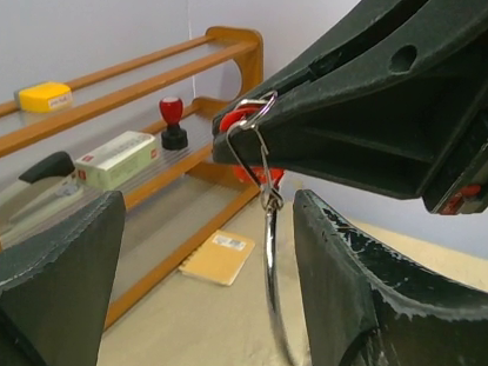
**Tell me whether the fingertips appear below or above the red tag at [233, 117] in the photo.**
below

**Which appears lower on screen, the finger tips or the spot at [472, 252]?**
the spot at [472, 252]

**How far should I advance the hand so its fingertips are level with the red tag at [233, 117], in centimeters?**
3.5 centimeters

